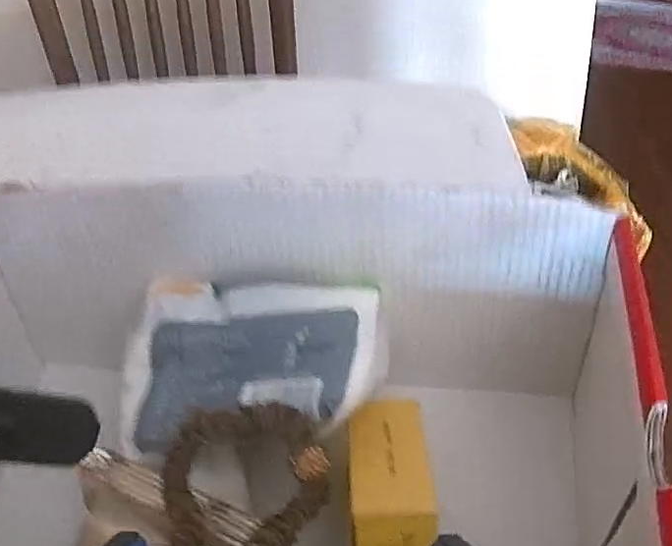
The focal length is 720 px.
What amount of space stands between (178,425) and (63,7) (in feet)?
3.605

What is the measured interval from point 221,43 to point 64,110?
2.235ft

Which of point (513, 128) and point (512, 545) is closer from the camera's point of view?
point (512, 545)

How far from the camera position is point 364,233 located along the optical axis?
29.3 centimetres

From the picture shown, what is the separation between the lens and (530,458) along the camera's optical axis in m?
0.310

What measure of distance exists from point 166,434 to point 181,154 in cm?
28.7

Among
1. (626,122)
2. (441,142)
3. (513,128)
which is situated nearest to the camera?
(441,142)

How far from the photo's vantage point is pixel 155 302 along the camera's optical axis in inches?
12.30

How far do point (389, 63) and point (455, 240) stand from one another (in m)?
1.088

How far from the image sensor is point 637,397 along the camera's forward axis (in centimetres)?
21.7

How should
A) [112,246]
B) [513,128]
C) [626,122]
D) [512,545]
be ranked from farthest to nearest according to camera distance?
[626,122] > [513,128] > [112,246] > [512,545]

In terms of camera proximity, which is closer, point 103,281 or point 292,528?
point 292,528

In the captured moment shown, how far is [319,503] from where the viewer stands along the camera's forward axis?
10.06 inches

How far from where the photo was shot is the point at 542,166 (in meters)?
1.310

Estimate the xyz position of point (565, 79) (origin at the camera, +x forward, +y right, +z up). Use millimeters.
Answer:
(1305, 431, 374)

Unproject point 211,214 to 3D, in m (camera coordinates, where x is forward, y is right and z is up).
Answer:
(0.298, -0.051, 0.024)

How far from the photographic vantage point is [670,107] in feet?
6.899

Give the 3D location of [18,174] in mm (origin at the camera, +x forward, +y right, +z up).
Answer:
(521, -240, 81)

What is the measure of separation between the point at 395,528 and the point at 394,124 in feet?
1.159

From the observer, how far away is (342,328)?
281mm

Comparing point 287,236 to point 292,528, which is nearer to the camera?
point 292,528

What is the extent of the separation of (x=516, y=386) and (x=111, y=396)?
0.198 meters

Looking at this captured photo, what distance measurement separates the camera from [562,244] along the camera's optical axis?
0.280 metres
